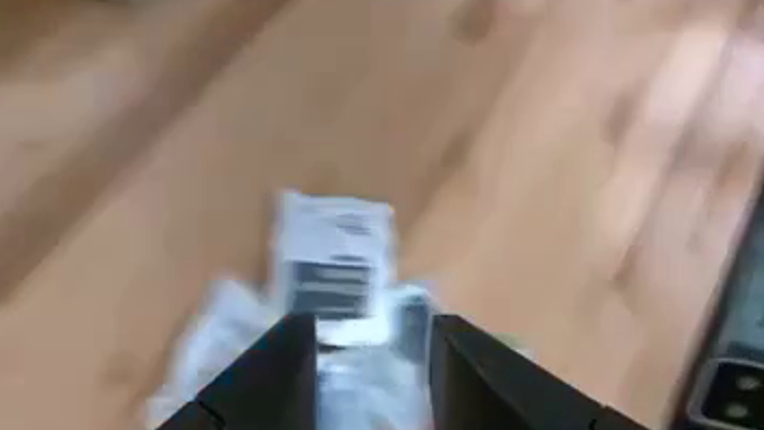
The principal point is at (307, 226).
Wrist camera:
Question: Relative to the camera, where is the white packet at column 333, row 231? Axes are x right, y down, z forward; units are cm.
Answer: (1.0, 0.2, 25.5)

